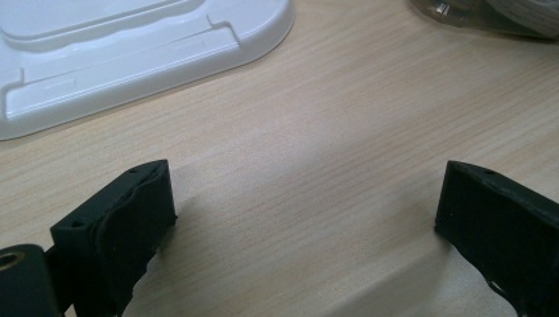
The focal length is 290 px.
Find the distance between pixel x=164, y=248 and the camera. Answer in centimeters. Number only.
9.6
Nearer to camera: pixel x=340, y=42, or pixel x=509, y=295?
pixel x=509, y=295
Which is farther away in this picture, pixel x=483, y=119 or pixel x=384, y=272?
pixel x=483, y=119
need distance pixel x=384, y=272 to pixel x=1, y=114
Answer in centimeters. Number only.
14.9
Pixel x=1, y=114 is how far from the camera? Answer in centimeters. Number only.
10.7
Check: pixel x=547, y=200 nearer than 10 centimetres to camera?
Yes.
